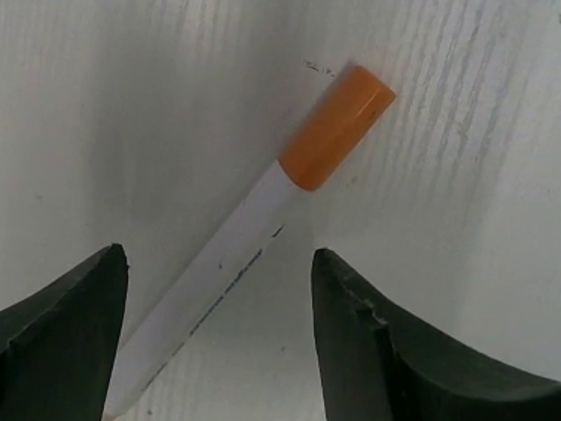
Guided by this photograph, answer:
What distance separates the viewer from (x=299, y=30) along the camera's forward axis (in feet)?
0.458

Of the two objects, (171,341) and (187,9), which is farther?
(171,341)

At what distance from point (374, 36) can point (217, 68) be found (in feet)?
0.125

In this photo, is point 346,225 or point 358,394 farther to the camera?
point 346,225

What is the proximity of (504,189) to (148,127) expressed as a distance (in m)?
0.092

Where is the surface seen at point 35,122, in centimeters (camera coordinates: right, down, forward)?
(-6.3, -2.2, 14.7)

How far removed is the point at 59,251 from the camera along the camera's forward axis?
0.524 ft

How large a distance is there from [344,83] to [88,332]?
79mm

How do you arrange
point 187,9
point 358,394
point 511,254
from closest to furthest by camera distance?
point 358,394
point 187,9
point 511,254

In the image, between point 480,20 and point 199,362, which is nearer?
point 480,20

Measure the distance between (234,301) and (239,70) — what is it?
63 millimetres

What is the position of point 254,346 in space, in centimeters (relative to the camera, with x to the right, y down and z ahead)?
(-0.8, 3.9, 17.1)

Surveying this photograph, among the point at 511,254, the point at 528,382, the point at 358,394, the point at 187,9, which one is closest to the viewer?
the point at 528,382

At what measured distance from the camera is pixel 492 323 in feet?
0.553

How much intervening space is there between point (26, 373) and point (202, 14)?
0.091 meters

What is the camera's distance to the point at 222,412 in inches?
7.07

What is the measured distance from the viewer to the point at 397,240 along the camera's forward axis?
159 mm

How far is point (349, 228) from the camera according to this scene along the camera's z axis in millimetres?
158

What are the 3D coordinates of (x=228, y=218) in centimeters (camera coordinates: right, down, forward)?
(-1.4, 0.2, 15.5)

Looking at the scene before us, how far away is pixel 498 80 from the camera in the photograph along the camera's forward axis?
5.68 inches

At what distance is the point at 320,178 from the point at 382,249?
0.029 m

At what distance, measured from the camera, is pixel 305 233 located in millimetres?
158

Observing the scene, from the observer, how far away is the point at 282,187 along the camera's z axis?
0.148 m
